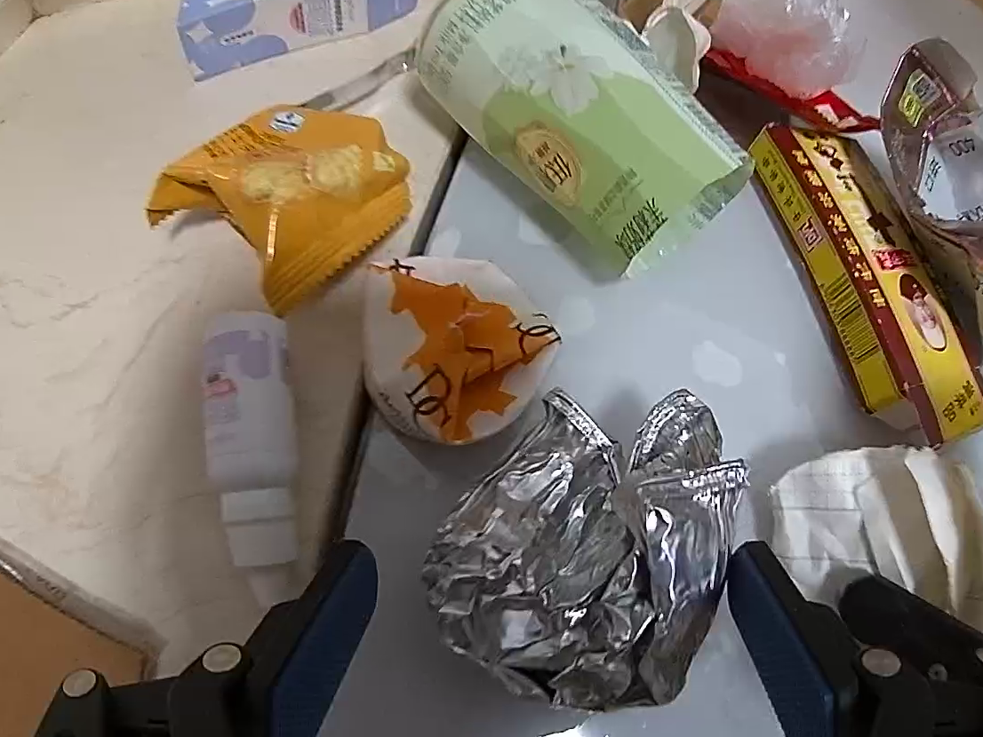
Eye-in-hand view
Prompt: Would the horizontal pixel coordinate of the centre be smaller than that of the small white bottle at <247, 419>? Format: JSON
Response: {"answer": "no"}

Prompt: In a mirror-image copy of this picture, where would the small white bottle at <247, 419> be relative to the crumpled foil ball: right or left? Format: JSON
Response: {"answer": "right"}

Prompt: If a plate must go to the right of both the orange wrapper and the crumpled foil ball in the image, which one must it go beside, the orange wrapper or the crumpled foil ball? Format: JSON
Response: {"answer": "the crumpled foil ball"}

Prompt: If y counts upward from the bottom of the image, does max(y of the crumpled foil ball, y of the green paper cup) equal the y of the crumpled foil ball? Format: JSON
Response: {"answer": "no"}

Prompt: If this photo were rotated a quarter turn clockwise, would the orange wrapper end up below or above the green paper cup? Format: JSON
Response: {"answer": "above"}

